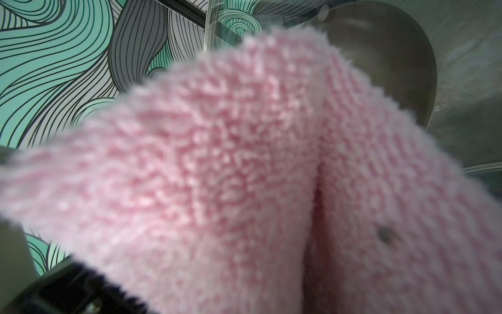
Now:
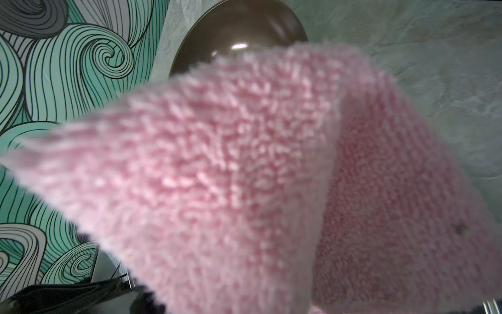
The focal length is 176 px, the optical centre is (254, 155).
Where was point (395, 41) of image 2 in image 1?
out of view
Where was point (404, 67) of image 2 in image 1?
out of view
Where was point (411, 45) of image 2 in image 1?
out of view
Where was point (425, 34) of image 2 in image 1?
out of view
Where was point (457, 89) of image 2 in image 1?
out of view
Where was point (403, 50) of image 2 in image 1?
out of view
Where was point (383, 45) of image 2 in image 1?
out of view
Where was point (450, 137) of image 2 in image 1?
out of view
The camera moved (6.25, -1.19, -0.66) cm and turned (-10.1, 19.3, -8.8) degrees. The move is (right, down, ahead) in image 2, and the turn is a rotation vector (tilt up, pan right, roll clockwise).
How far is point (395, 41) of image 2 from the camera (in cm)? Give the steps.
Same point in image 1: out of view, so can't triangulate
Depth ≈ 29.0 cm
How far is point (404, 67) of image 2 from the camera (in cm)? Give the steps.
Same point in image 1: out of view, so can't triangulate
Depth ≈ 28.0 cm
